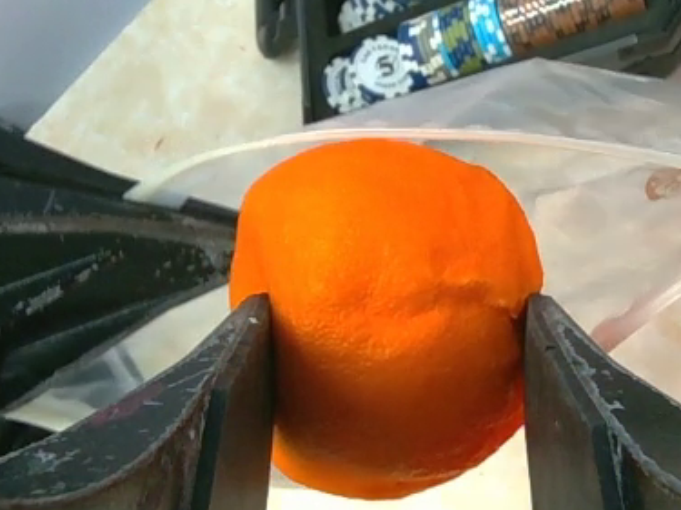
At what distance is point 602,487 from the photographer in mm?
82

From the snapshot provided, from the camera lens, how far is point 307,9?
46.2cm

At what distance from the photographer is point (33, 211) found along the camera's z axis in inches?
6.83

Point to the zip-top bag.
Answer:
(620, 200)

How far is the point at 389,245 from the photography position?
13.1 cm

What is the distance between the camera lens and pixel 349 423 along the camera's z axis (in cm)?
13.6

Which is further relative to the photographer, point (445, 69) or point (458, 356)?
point (445, 69)

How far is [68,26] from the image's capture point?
2.228ft

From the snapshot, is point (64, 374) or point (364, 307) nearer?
point (364, 307)

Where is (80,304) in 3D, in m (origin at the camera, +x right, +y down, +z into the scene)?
(-0.062, 0.011, 0.197)

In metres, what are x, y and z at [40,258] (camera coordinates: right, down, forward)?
(-0.067, 0.000, 0.186)

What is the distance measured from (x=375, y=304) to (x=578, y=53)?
0.282 m

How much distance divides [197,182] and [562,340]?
0.356ft

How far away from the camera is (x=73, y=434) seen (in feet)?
0.290

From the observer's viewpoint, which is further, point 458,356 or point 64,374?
point 64,374

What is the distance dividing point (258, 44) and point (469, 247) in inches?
16.57

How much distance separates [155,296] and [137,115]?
0.411 meters

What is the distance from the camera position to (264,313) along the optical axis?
13.5 cm
